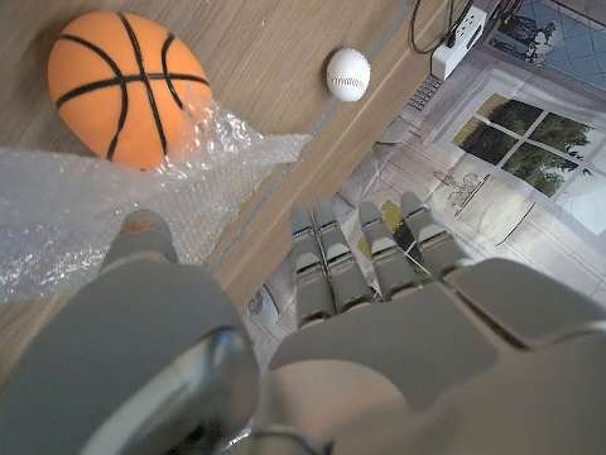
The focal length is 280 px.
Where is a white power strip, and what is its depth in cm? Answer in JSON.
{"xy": [458, 37], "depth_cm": 68.1}
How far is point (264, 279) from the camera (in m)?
0.801
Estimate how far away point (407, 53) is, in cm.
62.8
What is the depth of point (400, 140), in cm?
75.2
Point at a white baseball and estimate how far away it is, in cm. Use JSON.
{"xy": [349, 73], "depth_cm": 45.0}
